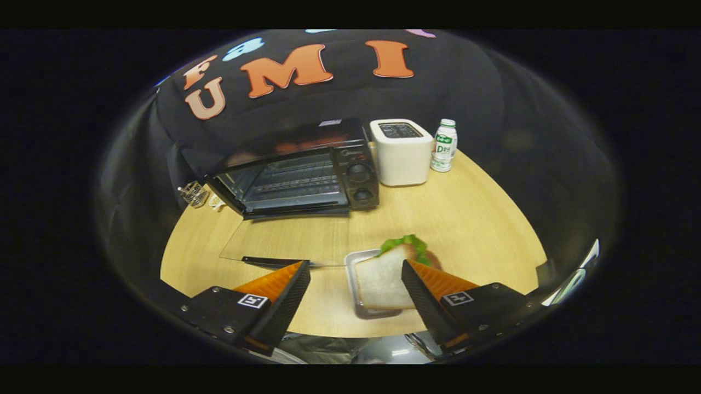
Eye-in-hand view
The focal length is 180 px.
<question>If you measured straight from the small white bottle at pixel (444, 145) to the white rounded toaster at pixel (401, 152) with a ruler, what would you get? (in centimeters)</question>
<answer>14.1cm.</answer>
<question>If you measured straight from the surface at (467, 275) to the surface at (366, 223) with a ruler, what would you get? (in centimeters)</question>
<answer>23.9cm.</answer>
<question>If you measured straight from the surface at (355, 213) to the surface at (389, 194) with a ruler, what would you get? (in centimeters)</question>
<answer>9.9cm.</answer>
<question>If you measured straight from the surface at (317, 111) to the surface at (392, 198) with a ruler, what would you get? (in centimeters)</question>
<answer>54.3cm.</answer>
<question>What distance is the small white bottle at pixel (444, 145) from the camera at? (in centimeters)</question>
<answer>39.5cm.</answer>
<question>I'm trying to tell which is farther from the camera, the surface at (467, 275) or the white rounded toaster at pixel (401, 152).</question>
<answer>The white rounded toaster at pixel (401, 152).</answer>
